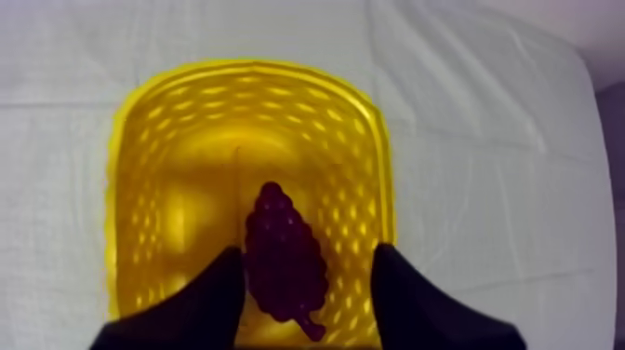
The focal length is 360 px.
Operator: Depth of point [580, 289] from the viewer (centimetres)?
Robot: That's 41.3 centimetres.
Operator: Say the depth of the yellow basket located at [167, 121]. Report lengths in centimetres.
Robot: 24.5 centimetres.
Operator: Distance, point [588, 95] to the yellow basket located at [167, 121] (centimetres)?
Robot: Close to 63.9 centimetres.
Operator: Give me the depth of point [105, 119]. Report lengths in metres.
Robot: Approximately 0.282 metres.
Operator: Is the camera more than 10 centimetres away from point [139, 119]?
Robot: yes
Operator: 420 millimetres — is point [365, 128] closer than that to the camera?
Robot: yes
